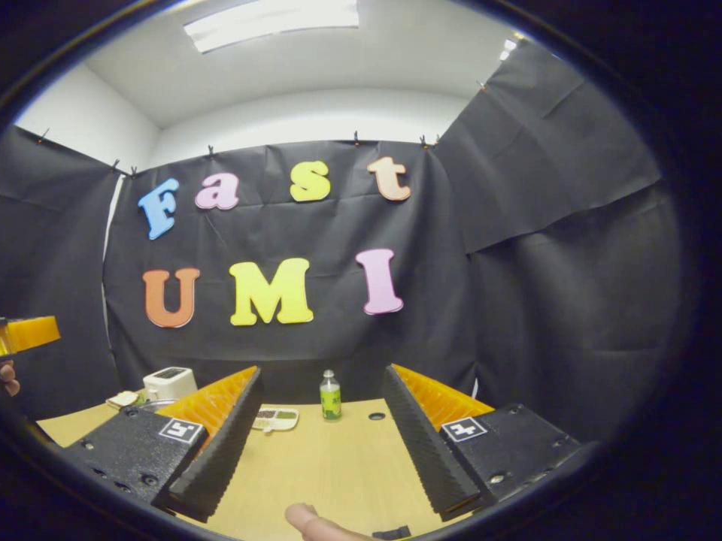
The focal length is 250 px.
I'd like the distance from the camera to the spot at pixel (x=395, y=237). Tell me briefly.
From the lens, the spot at pixel (x=395, y=237) is about 42.8 in away.

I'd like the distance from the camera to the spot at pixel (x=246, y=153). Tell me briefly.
From the lens, the spot at pixel (x=246, y=153) is about 40.8 in away.

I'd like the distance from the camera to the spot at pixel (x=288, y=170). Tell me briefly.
From the lens, the spot at pixel (x=288, y=170) is about 42.5 in away.

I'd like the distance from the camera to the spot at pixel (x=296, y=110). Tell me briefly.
From the lens, the spot at pixel (x=296, y=110) is about 54.6 in away.

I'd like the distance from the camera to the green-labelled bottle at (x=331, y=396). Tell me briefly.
From the lens, the green-labelled bottle at (x=331, y=396) is about 24.9 in away.

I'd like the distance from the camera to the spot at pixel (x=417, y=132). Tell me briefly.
From the lens, the spot at pixel (x=417, y=132) is about 57.4 in away.

